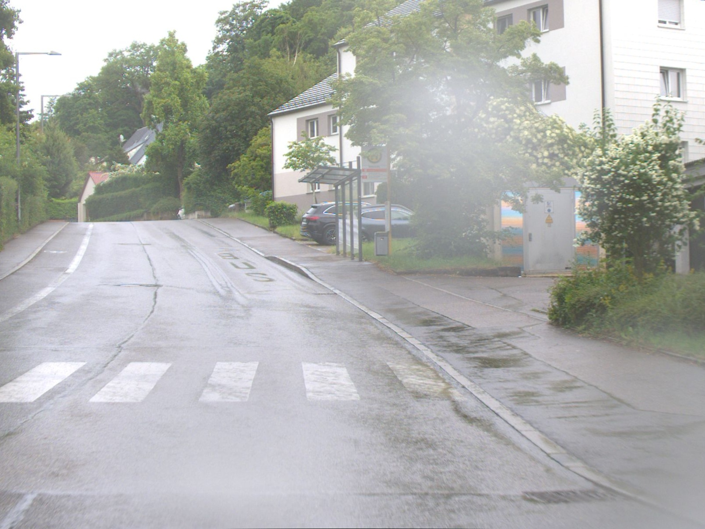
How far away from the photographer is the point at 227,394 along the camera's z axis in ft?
46.7

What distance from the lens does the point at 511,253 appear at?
42.5m

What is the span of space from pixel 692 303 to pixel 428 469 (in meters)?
8.16

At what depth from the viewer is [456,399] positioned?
1399 cm

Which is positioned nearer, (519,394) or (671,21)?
(519,394)

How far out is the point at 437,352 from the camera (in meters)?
18.4

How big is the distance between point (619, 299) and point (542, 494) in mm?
10882

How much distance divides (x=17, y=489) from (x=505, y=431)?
4.24 meters

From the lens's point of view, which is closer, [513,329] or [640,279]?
[640,279]

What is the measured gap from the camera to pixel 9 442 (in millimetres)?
11152

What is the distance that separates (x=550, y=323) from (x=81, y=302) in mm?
10096

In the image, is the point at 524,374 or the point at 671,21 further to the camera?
the point at 671,21

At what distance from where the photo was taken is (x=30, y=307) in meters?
26.6

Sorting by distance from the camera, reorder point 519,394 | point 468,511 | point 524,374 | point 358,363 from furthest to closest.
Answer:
point 358,363 → point 524,374 → point 519,394 → point 468,511

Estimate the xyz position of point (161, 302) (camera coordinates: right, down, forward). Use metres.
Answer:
(-3.59, 0.70, 28.47)

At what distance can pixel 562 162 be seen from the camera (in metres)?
46.2

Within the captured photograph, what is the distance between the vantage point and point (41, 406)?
13385 mm

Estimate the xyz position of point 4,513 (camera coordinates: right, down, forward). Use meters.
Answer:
(-1.92, 1.36, 8.30)

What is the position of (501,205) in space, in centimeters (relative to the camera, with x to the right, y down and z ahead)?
(427, -168, 4328)

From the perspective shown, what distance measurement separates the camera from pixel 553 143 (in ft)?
153

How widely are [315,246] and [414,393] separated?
39.8 m

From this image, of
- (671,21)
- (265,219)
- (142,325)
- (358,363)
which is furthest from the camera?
(265,219)

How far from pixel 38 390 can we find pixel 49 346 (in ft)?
15.1
